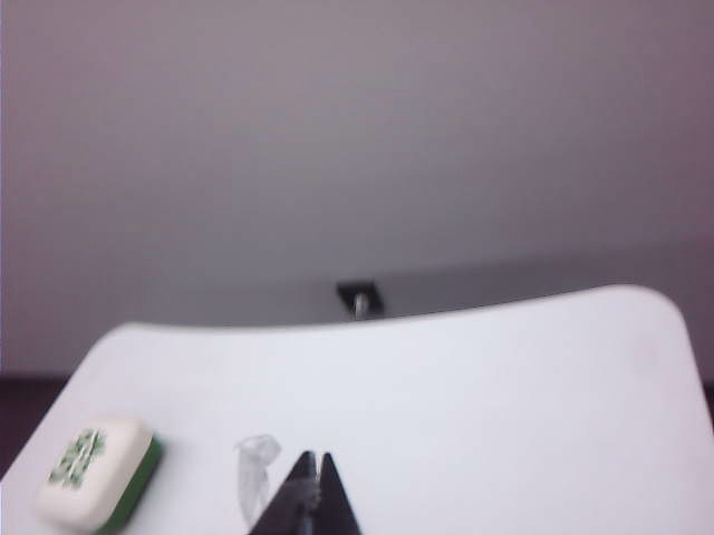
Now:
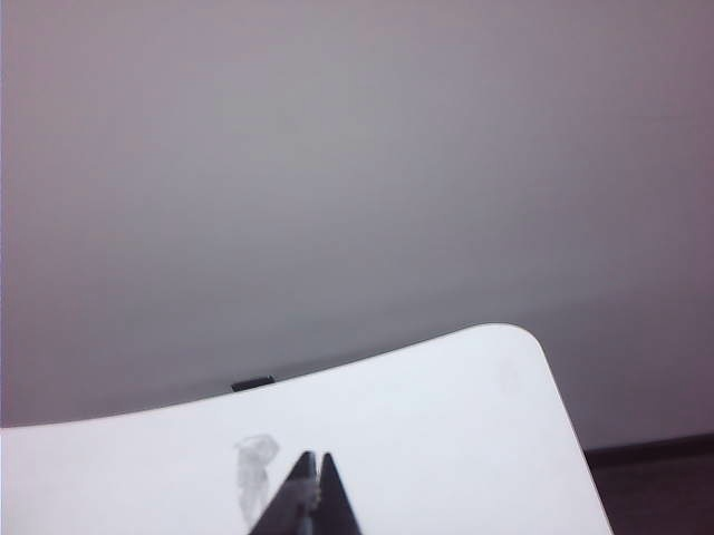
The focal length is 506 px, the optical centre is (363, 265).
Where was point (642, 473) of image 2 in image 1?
out of view
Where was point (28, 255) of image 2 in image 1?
[150, 155]
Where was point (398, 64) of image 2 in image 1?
out of view
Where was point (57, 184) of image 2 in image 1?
[175, 88]
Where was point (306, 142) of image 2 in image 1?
[429, 50]
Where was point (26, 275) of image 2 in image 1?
[149, 173]
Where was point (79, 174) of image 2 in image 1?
[196, 78]
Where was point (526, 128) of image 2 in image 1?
[694, 42]
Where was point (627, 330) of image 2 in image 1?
out of view
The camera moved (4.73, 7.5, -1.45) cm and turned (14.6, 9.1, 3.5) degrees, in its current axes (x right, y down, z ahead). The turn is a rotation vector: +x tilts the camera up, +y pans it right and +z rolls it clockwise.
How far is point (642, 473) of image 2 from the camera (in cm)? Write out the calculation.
Same point in image 1: out of view, so can't triangulate
Estimated depth ≈ 113.4 cm
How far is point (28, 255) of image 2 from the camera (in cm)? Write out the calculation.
Same point in image 1: (150, 155)
Lens distortion: small
With the camera's turn undone = (150, 155) rotated by (-14.6, -9.1, -3.5) degrees = (50, 299)
Shift in y = 299 − 255 = 44 px
Pixels from centre = 299 − 265 = 34 px
Depth = (focal length × move down − pixels from centre × move ahead) / shift = (506 × 7.5 − 34 × (-1.45)) / 44 = (3795 − (-49.3)) / 44 = 3844.3 / 44 = 87.4 cm
